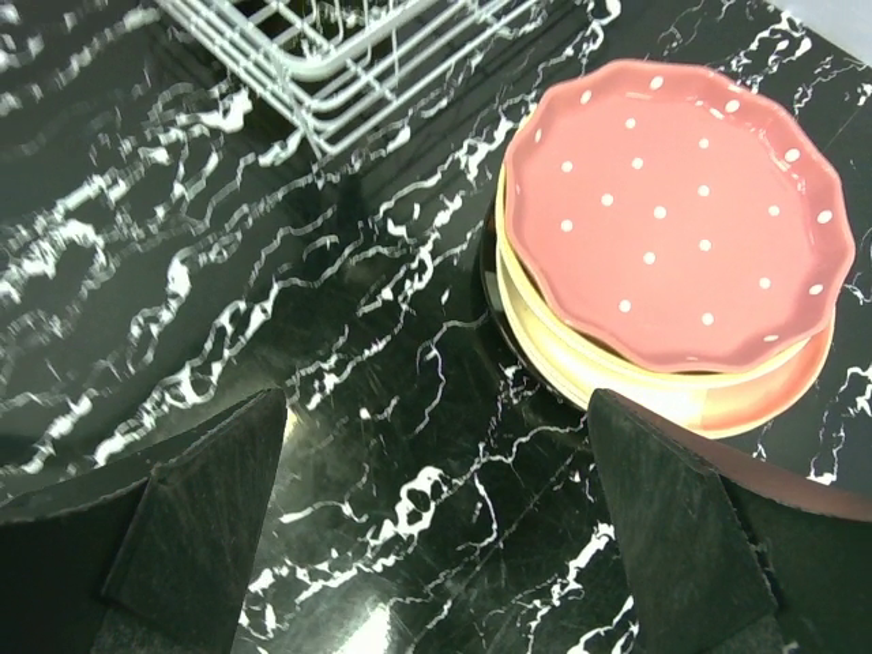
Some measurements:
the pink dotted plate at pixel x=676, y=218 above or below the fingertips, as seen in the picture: Above.
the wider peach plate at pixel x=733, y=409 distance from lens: 30 cm.
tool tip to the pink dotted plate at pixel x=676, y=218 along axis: 17 cm.
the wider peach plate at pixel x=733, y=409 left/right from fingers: 17 cm right.
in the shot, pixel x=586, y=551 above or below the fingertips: Below.
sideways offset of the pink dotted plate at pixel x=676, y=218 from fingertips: 14 cm right.
